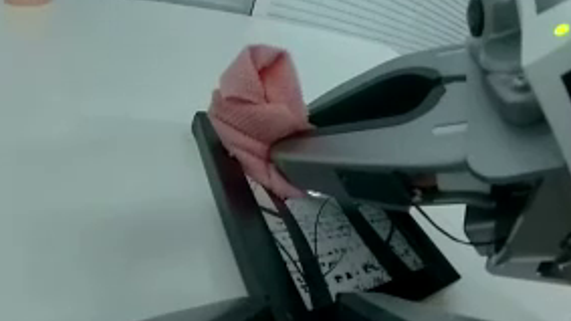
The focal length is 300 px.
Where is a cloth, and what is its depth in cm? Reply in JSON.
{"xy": [257, 101], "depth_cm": 15.0}
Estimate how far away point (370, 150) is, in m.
0.121
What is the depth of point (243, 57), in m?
0.148
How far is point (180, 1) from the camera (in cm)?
46.7
